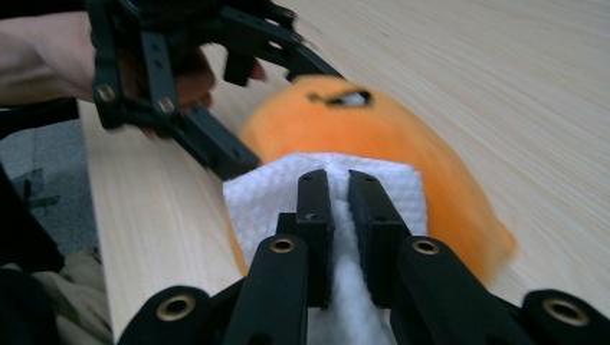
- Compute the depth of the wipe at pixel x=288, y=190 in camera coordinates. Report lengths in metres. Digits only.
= 0.110
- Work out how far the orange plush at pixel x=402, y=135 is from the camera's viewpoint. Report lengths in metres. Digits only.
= 0.124
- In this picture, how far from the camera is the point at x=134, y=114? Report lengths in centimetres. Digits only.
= 13.7
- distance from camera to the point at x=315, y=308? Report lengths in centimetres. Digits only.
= 8.1
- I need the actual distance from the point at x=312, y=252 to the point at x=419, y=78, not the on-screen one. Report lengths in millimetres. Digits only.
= 283
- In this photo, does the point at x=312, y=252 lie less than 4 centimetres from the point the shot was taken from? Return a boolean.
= false
